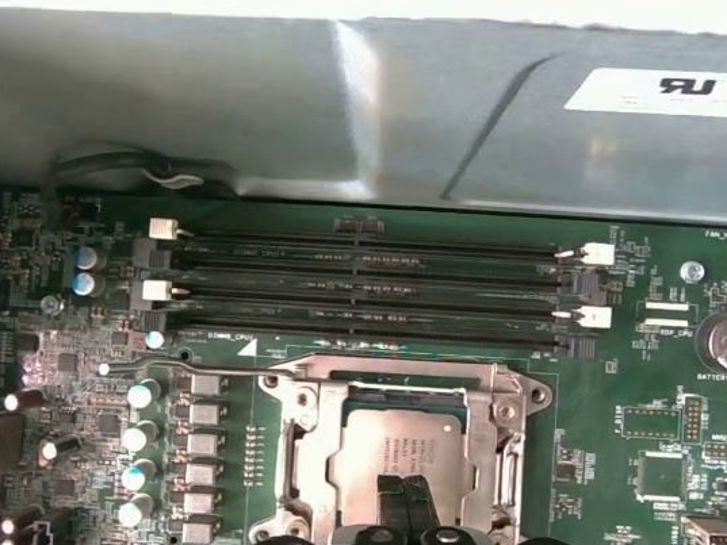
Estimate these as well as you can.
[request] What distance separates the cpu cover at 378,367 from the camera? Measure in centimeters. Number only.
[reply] 18.7
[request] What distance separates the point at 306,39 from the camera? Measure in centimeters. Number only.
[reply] 8.2
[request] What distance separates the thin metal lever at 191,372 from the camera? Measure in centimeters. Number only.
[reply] 18.9
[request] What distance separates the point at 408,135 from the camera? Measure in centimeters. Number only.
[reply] 11.4
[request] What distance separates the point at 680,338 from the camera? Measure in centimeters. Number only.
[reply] 18.8
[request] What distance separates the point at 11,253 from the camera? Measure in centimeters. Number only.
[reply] 19.5
